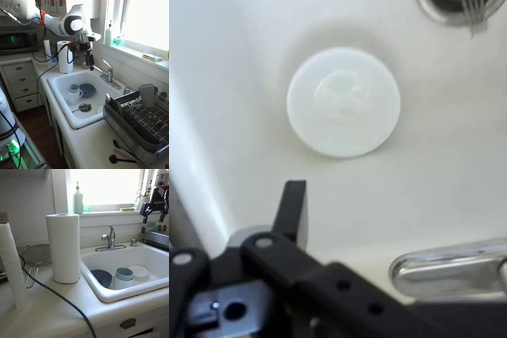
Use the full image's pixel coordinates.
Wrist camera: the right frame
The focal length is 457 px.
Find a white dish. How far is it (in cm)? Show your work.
Position in the image: (343, 102)
Opposite edges: (286, 102), (400, 102)
Size in pixels = 400 - 286 = 114 px
Actual size: about 13.9 cm
Distance = focal length * actual size / size in pixels = 457 * 13.9 / 114 = 55.7 cm
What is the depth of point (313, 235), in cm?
63.5
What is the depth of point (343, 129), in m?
0.579
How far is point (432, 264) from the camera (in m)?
0.498
